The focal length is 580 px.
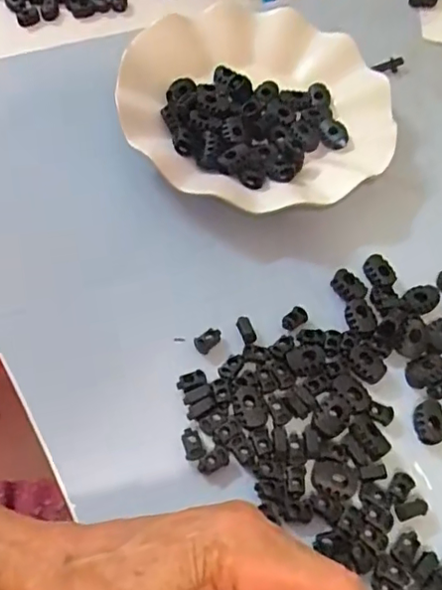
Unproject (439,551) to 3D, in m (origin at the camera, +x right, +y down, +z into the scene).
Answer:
(0.103, 0.121, 0.273)

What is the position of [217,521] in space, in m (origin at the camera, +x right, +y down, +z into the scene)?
(-0.001, 0.084, 0.214)

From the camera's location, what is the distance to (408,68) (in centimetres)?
43.6

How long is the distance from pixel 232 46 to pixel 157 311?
32.8 centimetres

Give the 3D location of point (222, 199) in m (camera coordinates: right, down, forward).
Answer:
(0.001, -0.056, 0.339)

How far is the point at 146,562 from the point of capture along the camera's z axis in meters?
0.205

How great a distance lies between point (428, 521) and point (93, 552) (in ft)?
0.531

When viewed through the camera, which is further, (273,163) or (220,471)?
(273,163)

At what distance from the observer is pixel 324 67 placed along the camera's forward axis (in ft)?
1.348

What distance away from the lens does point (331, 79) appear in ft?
1.351

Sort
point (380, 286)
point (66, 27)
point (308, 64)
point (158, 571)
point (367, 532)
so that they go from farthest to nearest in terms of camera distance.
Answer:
point (66, 27) > point (308, 64) > point (380, 286) > point (367, 532) > point (158, 571)

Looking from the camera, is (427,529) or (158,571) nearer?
(158,571)

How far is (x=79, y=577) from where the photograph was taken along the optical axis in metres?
0.207

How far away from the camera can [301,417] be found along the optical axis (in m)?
0.299

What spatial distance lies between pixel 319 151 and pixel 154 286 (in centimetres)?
30.3

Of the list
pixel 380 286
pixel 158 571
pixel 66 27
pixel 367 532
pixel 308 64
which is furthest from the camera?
pixel 66 27

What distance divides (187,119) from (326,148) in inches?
3.72

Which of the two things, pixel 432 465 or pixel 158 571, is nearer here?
pixel 158 571

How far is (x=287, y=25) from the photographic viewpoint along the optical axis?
0.417 metres

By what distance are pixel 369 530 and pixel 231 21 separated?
34.6cm

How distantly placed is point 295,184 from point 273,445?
160 millimetres

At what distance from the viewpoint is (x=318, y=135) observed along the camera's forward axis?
38.8cm

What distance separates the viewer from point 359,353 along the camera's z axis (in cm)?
31.6
